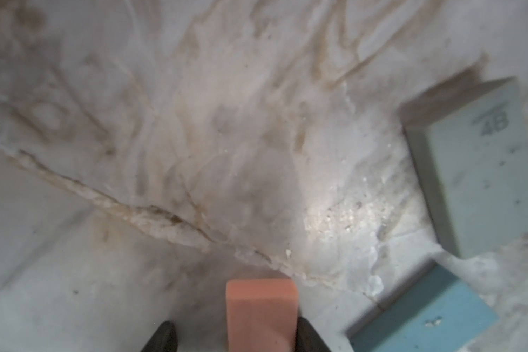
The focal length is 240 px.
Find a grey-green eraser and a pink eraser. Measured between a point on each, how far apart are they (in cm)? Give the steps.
Grey-green eraser: pixel (467, 139), depth ≈ 6.5 cm
Pink eraser: pixel (261, 300), depth ≈ 7.9 cm
Gap across the image ≈ 7.2 cm
Depth gap = 7.9 − 6.5 = 1.4 cm
Total distance = √(gap across the image² + depth gap²) = √(7.2² + 1.4²) = 7.3 cm
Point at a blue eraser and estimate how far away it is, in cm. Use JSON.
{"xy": [439, 315], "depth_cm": 8.1}
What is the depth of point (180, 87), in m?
0.069
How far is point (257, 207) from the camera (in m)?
0.079
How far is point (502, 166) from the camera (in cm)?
6.7
